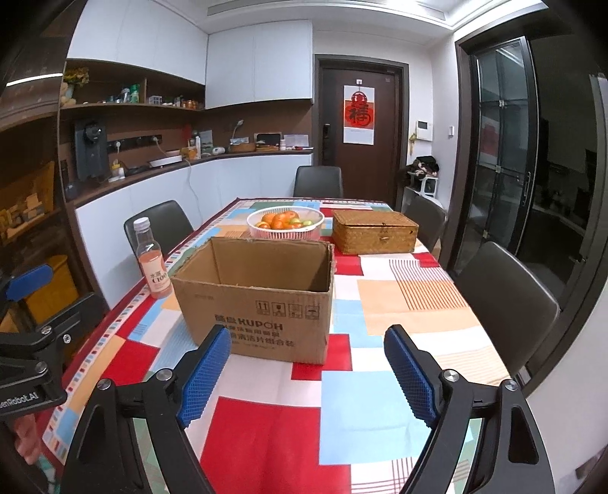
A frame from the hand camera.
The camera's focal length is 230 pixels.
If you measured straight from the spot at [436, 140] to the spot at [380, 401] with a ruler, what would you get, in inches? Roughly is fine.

Around 97 inches

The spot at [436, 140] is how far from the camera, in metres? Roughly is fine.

Around 1.90 metres

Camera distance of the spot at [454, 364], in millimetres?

Around 327 millimetres

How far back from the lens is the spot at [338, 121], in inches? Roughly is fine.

Around 85 inches

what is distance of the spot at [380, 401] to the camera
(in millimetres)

Around 288 millimetres

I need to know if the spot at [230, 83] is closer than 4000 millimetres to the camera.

Yes

